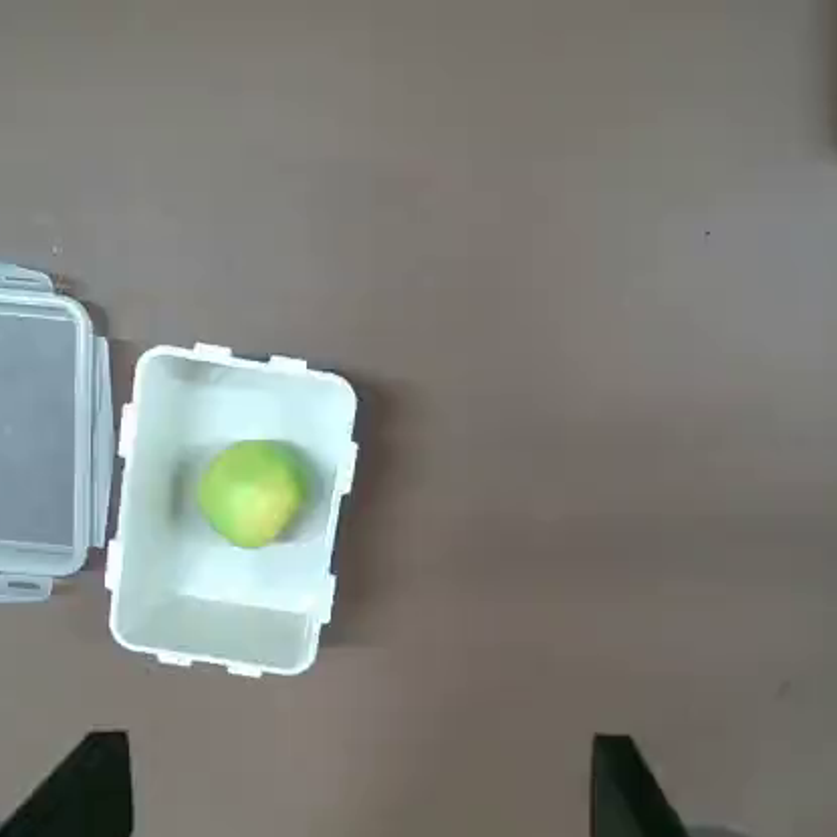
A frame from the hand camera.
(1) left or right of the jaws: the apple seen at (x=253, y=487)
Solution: Left.
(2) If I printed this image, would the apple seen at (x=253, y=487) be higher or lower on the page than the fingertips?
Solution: Higher.
